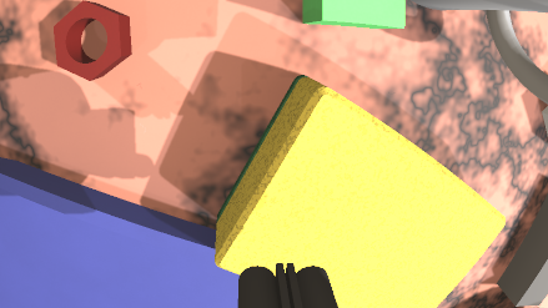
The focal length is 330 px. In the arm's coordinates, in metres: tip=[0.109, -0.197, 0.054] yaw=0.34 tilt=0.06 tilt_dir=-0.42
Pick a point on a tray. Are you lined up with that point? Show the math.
Tray: at (83, 278)
Going straight down, the gripper lands at: (275, 237)
Error right in the image: about -0.093 m
Error up in the image: about -0.051 m
Image right, in the arm's axes = (cos(yaw), sin(yaw)) = (cos(0.34), sin(0.34)) = (0.943, 0.333)
Image up, in the arm's axes = (-sin(yaw), cos(yaw)) = (-0.333, 0.943)
Move = error right * image right + error up * image up = -0.093 * (0.943, 0.333) + (-0.051) * (-0.333, 0.943) = (-0.071, -0.079) m
Goal = tip + move = (0.109, -0.197) + (-0.071, -0.079) = (0.038, -0.276) m
Length of the move = sqrt((-0.071)^2 + (-0.079)^2) = 0.106 m
Lined up (within 0.02 m)? 0.106 >= 0.02, so no
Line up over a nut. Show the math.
Nut: at (73, 40)
Going straight down, the gripper lands at: (275, 237)
Error right in the image: about -0.074 m
Error up in the image: about 0.066 m
Image right, in the arm's axes = (cos(yaw), sin(yaw)) = (cos(0.34), sin(0.34)) = (0.943, 0.333)
Image up, in the arm's axes = (-sin(yaw), cos(yaw)) = (-0.333, 0.943)
Move = error right * image right + error up * image up = -0.074 * (0.943, 0.333) + 0.066 * (-0.333, 0.943) = (-0.092, 0.038) m
Goal = tip + move = (0.109, -0.197) + (-0.092, 0.038) = (0.017, -0.159) m
Length of the move = sqrt((-0.092)^2 + 0.038^2) = 0.100 m
Lined up before moving (within 0.02 m)? 0.100 >= 0.02, so no
